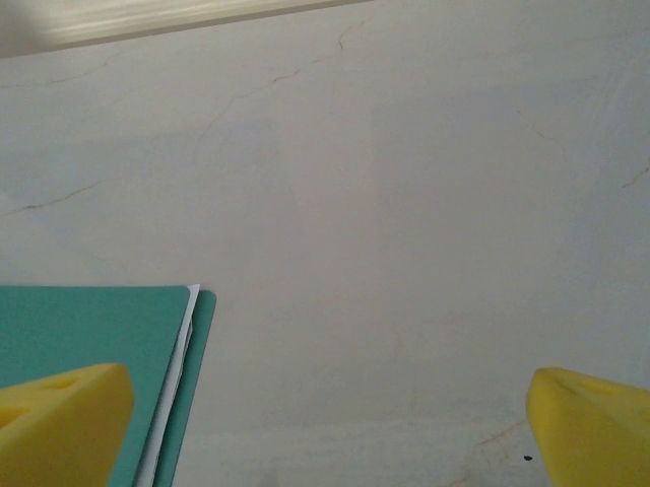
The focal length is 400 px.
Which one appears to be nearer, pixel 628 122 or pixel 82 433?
pixel 82 433

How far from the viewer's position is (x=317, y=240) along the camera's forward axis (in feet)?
0.656

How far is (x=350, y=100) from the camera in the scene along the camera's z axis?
272mm

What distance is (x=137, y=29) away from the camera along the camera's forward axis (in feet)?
1.289

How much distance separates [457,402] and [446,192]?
4.22 inches

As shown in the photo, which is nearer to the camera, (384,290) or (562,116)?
(384,290)

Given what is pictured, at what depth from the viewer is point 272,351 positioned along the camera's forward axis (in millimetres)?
167

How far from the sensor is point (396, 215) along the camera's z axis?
0.203 meters

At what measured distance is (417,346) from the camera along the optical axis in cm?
15.9

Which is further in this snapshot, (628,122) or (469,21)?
(469,21)

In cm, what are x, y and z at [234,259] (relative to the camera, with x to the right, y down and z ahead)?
(-4.5, 0.8, 20.0)

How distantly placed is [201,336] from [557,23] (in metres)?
0.333

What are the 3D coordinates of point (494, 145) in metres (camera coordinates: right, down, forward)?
(0.097, -0.056, 0.225)

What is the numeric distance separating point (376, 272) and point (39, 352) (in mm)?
158

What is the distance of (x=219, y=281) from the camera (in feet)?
0.632

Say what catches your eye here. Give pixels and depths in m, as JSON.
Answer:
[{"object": "files", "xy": [173, 380], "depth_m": 0.163}]

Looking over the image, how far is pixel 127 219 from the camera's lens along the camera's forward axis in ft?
0.752

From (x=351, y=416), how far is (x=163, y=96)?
10.97 inches
